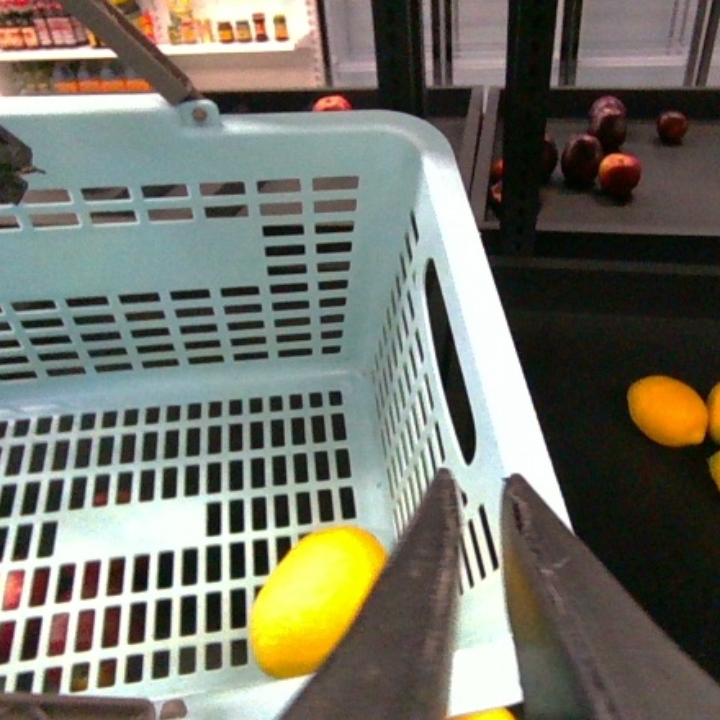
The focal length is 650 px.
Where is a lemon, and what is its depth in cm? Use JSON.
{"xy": [315, 593], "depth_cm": 32.4}
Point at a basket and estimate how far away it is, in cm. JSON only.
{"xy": [169, 372], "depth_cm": 44.0}
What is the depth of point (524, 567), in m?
0.083
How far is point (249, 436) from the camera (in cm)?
43.5
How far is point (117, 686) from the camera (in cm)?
33.3
